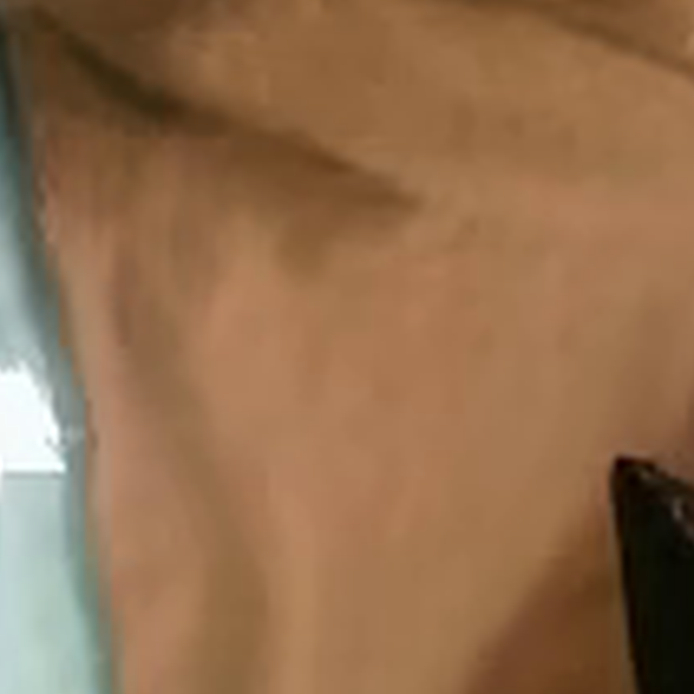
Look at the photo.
the spot at pixel (396, 94) or the spot at pixel (644, 199) nearer camera: spot at pixel (396, 94)
the spot at pixel (173, 513) z distance from camera (meters): 0.23
measured distance the spot at pixel (396, 94) to the spot at pixel (121, 173) (meters): 0.04
dist the spot at pixel (173, 513) to the spot at pixel (448, 101) (meters): 0.07
line length the spot at pixel (644, 199) to the spot at pixel (664, 81) (meters): 0.02
the spot at pixel (363, 166) z-depth (meters): 0.21
the spot at pixel (121, 173) z distance from camera (meters): 0.19
the spot at pixel (448, 101) depth (from camera) (meters): 0.21
